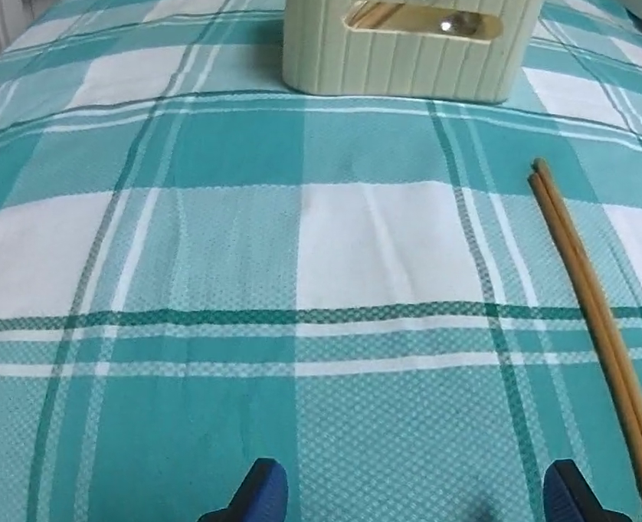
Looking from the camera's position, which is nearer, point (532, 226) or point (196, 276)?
point (196, 276)

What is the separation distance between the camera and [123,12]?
16.99 inches

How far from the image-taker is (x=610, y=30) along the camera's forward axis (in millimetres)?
501

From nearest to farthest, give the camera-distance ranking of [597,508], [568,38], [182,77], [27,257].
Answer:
[597,508] → [27,257] → [182,77] → [568,38]

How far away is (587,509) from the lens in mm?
79

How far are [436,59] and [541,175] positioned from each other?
0.10m

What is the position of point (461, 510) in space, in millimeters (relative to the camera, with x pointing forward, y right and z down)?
(130, 43, 78)

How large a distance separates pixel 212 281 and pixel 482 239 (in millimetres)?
122

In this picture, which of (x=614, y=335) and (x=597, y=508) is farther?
(x=614, y=335)

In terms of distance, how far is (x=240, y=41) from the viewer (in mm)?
353

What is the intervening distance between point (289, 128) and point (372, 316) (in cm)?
13.6

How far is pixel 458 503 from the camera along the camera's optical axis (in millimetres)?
131

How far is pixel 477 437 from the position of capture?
0.15m

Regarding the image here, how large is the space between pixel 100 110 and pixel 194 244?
159 mm

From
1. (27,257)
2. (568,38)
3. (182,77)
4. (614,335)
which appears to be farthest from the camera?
(568,38)

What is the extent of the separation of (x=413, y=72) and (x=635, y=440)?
0.24 m

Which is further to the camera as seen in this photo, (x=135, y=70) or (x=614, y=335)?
(x=135, y=70)

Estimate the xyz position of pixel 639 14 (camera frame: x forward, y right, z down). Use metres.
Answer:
(0.569, 0.477, -0.436)

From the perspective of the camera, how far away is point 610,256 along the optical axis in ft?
0.69

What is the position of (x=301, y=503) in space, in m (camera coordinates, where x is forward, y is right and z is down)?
(0.133, -0.008, 0.074)

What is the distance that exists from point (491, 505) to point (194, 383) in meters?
0.11

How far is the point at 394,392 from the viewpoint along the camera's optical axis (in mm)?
160

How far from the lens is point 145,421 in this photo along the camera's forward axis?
15.1 centimetres
